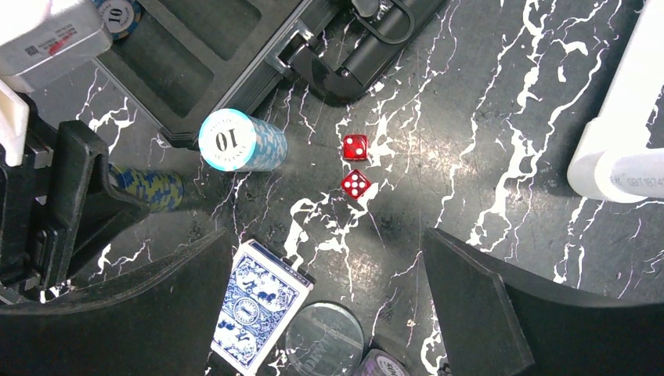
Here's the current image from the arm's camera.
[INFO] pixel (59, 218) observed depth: 16.8 centimeters
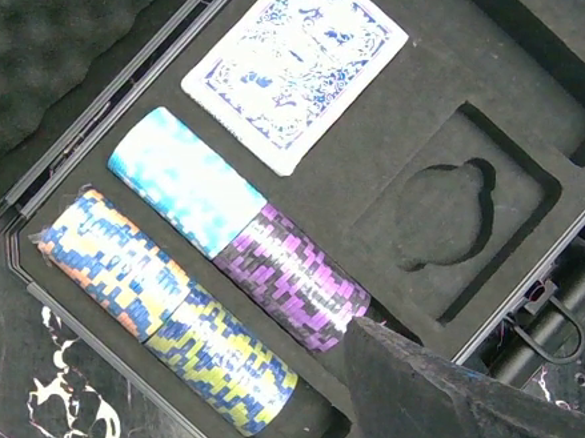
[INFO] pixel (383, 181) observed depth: 29.3 centimeters
